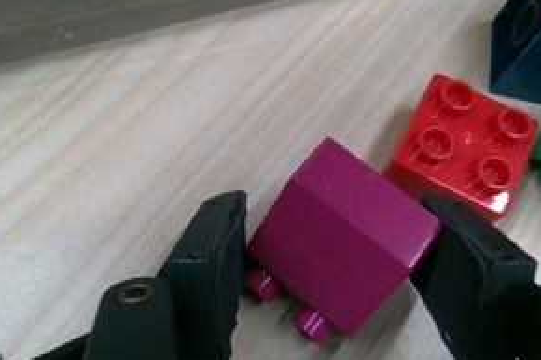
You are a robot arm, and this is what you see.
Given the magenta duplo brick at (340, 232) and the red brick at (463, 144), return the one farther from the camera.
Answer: The red brick lies farther out.
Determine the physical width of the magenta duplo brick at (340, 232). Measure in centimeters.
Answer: 2.9 centimeters wide.
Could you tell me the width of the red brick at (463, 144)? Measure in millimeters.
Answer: About 31 millimeters, judging by the image.
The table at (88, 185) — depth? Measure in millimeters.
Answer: 116 millimeters, roughly.
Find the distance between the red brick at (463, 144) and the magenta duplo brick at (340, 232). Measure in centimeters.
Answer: About 4.9 centimeters, straight-line.
